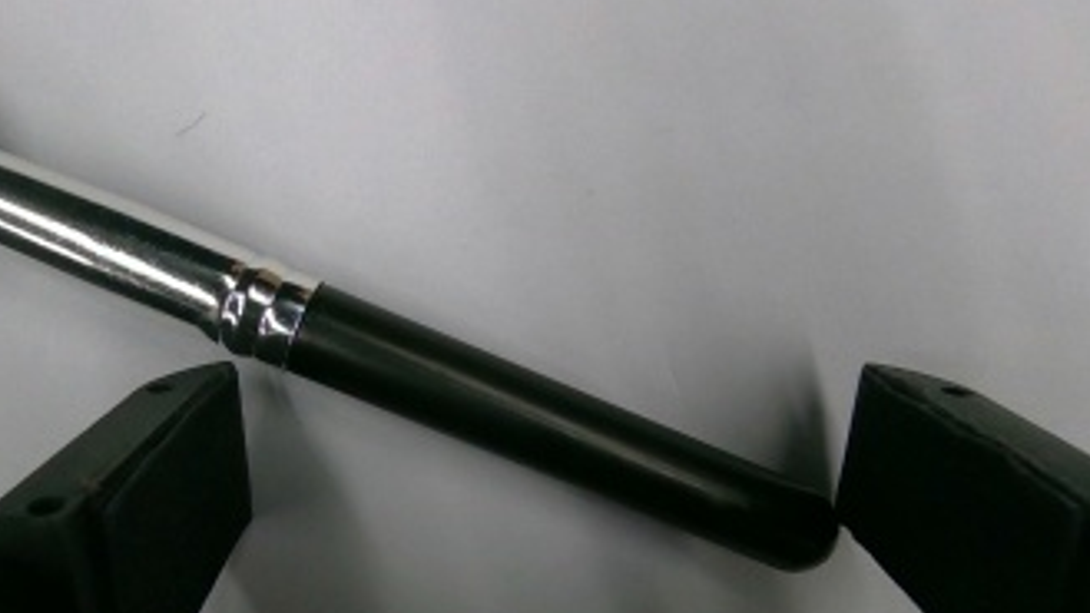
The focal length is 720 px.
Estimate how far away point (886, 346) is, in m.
0.10
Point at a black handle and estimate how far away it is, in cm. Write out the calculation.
Position in the image: (366, 352)
Edges: (303, 326), (832, 539)
Span in the image = √((832 - 303)² + (539 - 326)²) = 570 px
Actual span ≈ 7.0 cm
Depth = focal length × actual span / span in the image = 720 × 7.0 / 570 = 8.8 cm
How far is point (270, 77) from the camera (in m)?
0.10
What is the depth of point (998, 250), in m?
0.10
